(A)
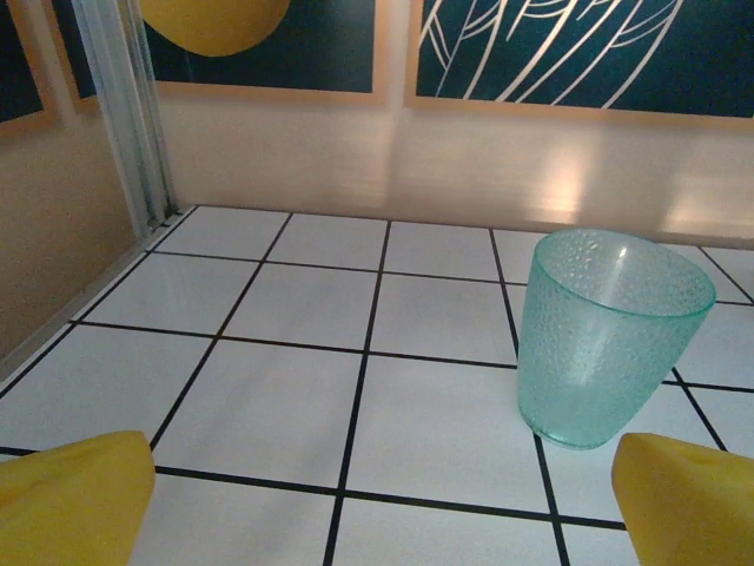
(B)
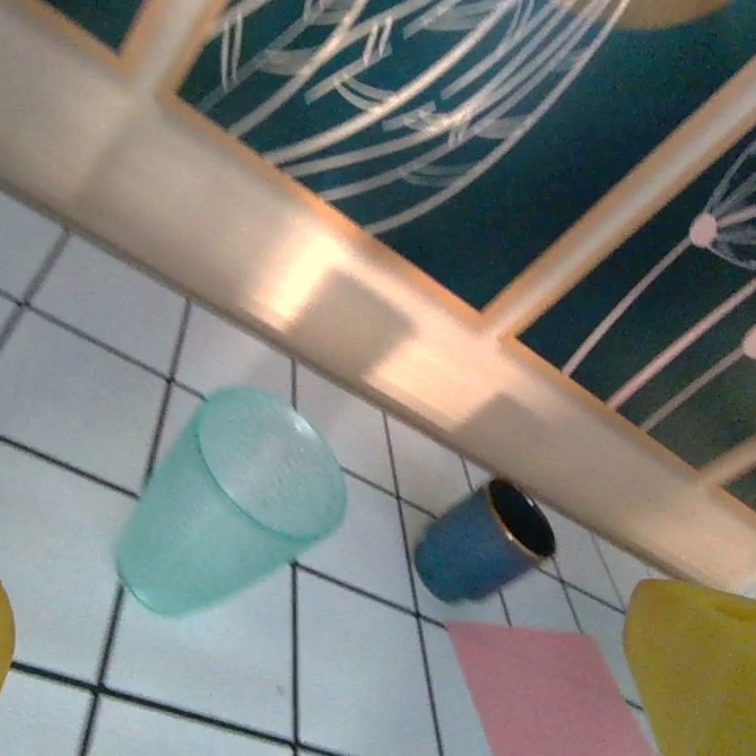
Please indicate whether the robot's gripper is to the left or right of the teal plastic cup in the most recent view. Right.
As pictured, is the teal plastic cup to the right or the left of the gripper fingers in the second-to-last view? Right.
